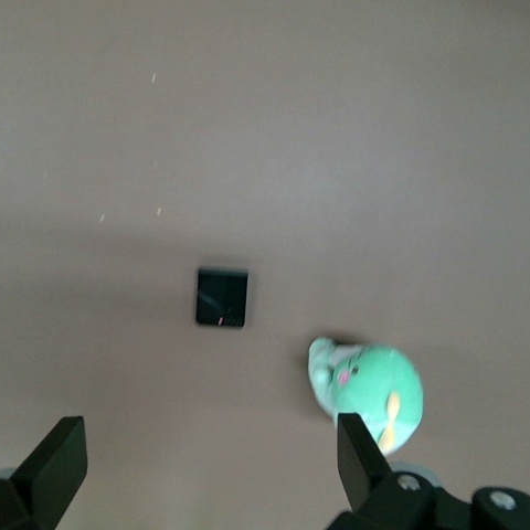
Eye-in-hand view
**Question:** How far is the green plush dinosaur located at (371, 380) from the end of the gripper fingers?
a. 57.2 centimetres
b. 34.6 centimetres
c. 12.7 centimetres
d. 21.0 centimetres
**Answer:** b

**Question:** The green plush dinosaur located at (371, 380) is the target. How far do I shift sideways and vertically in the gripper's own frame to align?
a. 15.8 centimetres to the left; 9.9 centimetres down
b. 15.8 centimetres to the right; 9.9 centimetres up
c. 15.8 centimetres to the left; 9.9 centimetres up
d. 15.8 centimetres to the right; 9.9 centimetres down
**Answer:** d

